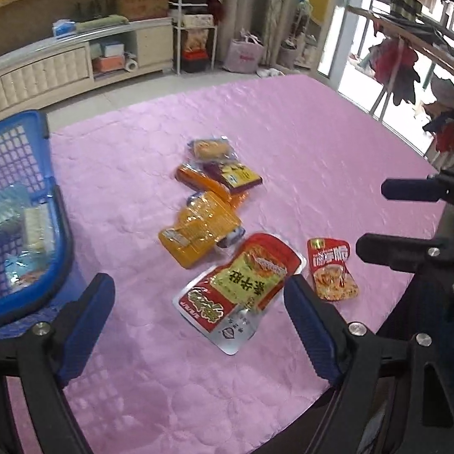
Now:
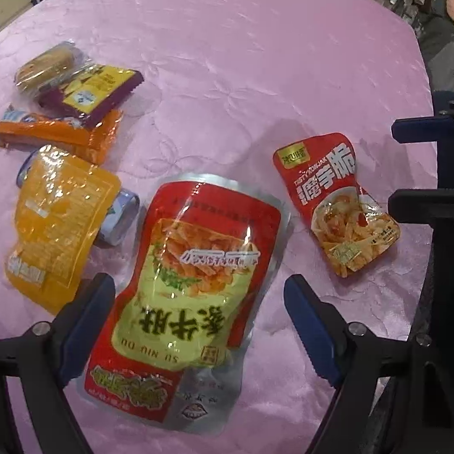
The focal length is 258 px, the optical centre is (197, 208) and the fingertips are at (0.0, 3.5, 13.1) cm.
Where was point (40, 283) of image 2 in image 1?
[184, 246]
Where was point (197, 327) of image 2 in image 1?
[251, 287]
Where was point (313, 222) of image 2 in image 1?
[315, 273]
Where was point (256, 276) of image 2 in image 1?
[282, 281]
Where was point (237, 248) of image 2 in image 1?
[279, 265]
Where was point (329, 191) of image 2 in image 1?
[328, 264]
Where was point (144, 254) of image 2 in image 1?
[239, 254]
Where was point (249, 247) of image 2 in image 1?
[283, 267]
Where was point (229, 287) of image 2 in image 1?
[270, 278]
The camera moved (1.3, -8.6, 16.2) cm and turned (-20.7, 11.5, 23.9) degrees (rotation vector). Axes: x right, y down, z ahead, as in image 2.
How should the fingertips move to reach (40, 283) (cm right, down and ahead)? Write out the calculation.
Match in image 1: (184, 246)
Lens distortion: too large to triangulate
Depth ≈ 11.9 cm
Right of the camera ≈ -8.7 cm
Down from the camera ≈ 4.2 cm
From the fingertips = (right, down, depth) - fingertips = (-8.7, 4.2, 11.9) - (0.0, 3.5, 13.1) = (-8.7, 0.7, -1.2) cm
Would closing now pinch that exact spot? no
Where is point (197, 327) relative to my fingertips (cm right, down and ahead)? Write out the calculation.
Match in image 1: (251, 287)
Lens distortion: large, but it has little effect on this depth
With the camera's turn undone = (251, 287) rotated by (20.7, -11.5, -23.9) degrees = (205, 177)
Disparity in y = 177 - 327 = -150 px
Pixels from centre = 177 - 208 = -31 px
Depth = (focal length * move down - pixels from centre * move ahead) / disparity = (258 * (-8.6) - (-31) * 16.2) / (-150) = (-2218.8 - (-502.2)) / (-150) = -1716.6 / (-150) = 11.4 cm
Right of the camera ≈ 0.0 cm
Down from the camera ≈ 5.7 cm
From the fingertips = (right, down, depth) - fingertips = (0.0, 5.7, 11.4) - (0.0, 3.5, 13.1) = (0.0, 2.2, -1.7) cm
Would closing now pinch that exact spot? no
